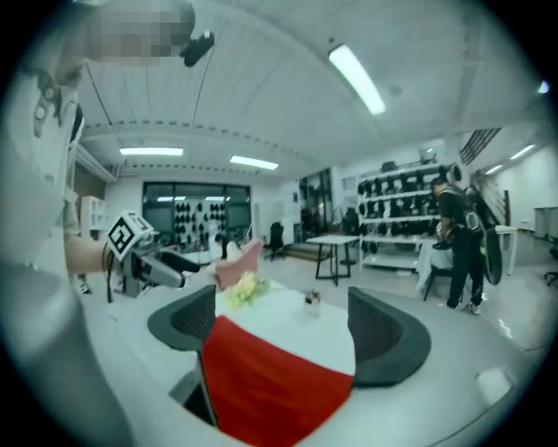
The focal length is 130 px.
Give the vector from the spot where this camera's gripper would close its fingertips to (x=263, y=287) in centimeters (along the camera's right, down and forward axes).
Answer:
(-5.6, 21.9, 41.7)

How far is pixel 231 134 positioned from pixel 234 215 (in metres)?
2.770

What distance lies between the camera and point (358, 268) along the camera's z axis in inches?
98.85

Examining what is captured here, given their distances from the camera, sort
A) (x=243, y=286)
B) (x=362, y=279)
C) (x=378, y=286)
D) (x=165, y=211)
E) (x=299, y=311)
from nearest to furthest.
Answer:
1. (x=299, y=311)
2. (x=243, y=286)
3. (x=378, y=286)
4. (x=362, y=279)
5. (x=165, y=211)

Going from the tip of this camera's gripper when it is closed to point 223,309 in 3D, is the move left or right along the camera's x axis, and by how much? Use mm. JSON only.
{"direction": "left", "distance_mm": 202}

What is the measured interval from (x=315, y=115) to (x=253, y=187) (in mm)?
3253

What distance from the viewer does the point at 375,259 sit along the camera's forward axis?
2388mm

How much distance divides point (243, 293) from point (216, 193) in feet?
14.456

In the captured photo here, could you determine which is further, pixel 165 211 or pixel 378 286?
pixel 165 211

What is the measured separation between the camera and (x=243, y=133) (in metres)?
2.256

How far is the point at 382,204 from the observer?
2117 mm

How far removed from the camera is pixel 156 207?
305.7 centimetres

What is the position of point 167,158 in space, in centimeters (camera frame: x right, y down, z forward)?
(-274.6, -161.1, 250.2)

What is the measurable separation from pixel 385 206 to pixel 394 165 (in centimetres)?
81.8

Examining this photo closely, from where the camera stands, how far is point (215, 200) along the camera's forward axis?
415.5 cm

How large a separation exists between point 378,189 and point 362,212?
57.6 cm

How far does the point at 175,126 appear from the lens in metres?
1.588

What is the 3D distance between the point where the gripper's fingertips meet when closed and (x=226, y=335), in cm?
29.9

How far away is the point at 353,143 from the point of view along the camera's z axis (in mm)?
2707

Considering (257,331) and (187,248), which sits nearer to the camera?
(257,331)

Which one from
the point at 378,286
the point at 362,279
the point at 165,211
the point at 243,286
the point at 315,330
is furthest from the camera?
the point at 165,211

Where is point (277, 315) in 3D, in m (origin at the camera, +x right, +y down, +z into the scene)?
(-0.003, 0.311, 0.392)

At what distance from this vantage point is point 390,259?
7.173 ft

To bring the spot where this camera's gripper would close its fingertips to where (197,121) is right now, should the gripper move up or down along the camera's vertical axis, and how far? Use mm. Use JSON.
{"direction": "up", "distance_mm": 1767}

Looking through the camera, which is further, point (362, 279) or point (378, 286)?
point (362, 279)

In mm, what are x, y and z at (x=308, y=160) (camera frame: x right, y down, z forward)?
(851, -1812, 3522)

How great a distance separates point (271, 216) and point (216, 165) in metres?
2.422
